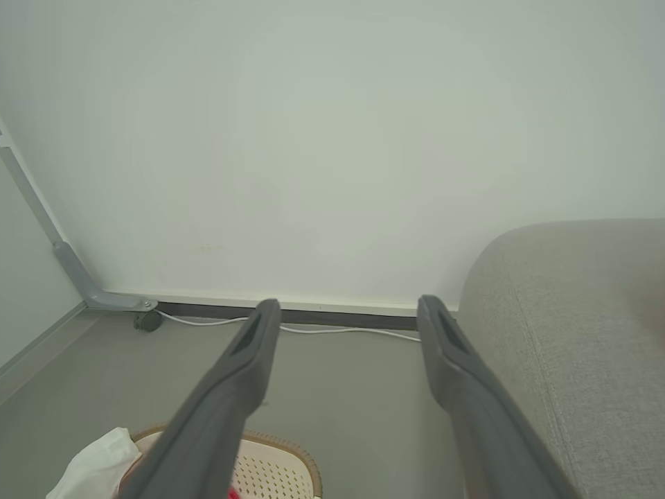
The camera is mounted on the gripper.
camera-to-spot at pixel <360, 390> distance ... 66.6 cm
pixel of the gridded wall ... not in this picture
pixel of the wall ... <344, 138>
